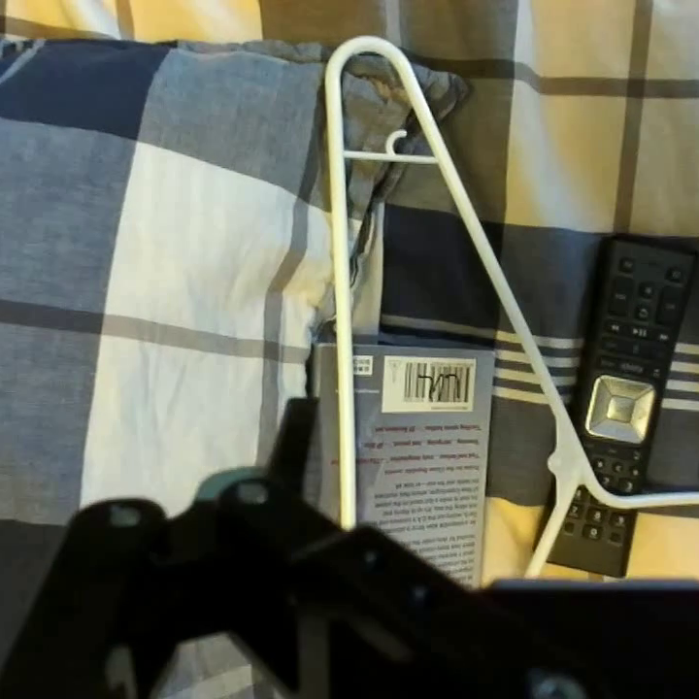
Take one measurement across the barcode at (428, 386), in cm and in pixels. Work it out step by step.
Physical size ~ 2.8 cm
Edges: (428, 357), (428, 411)
Apparent size = 411 - 357 = 54 px
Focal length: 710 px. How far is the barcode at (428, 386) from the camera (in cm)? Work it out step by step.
Depth = focal length * physical size / apparent size = 710 * 2.8 / 54 = 36.8 cm
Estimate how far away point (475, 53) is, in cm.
37.4
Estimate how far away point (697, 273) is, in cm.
39.4
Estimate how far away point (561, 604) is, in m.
0.093
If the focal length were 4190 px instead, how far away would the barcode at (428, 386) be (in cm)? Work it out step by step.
Depth = focal length * physical size / apparent size = 4190 * 2.8 / 54 = 217.3 cm
